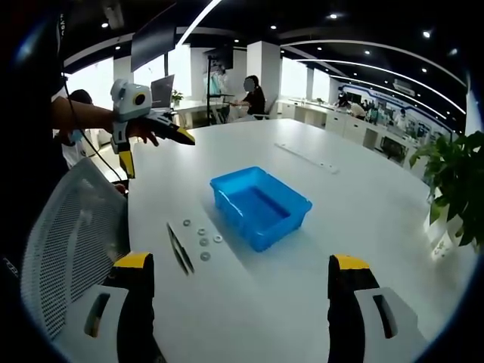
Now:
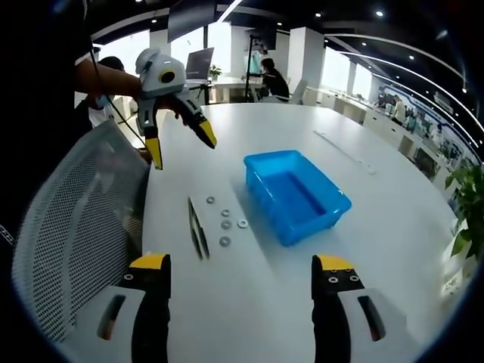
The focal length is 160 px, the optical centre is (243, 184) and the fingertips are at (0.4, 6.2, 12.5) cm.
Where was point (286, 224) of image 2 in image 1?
[255, 232]
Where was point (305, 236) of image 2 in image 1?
[276, 240]
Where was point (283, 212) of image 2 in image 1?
[252, 222]
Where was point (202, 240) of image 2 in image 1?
[185, 257]
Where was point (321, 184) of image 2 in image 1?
[282, 193]
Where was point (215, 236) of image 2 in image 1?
[195, 253]
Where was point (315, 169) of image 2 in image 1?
[275, 180]
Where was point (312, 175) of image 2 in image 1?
[274, 185]
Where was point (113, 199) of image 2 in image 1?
[99, 234]
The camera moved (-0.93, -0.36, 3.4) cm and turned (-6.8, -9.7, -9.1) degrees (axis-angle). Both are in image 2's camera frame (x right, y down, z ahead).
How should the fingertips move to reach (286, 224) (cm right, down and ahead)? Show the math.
Same point in image 1: (255, 232)
Lens distortion: too large to triangulate
Depth by eye ≈ 18.4 cm
Right of the camera ≈ 5.2 cm
Down from the camera ≈ 4.8 cm
From the fingertips = (right, down, depth) − fingertips = (5.2, 4.8, 18.4) − (0.4, 6.2, 12.5) = (4.8, -1.4, 5.9) cm
Between the fingers? no
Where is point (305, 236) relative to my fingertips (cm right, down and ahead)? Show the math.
Same point in image 1: (276, 240)
Lens distortion: too large to triangulate
Depth by eye ≈ 20.6 cm
Right of the camera ≈ 8.6 cm
Down from the camera ≈ 7.3 cm
From the fingertips = (right, down, depth) − fingertips = (8.6, 7.3, 20.6) − (0.4, 6.2, 12.5) = (8.2, 1.1, 8.1) cm
Between the fingers? no
